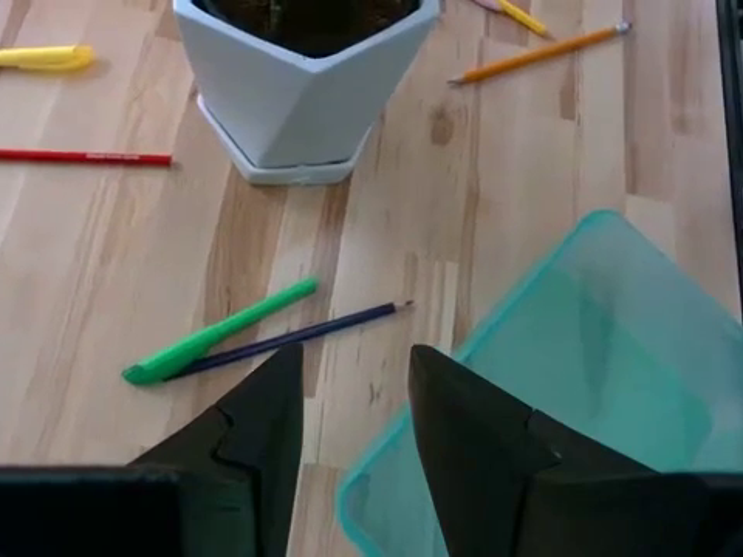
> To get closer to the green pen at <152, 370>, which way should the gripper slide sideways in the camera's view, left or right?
left
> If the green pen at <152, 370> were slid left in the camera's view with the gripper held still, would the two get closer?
no
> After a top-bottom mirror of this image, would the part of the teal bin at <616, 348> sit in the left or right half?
right
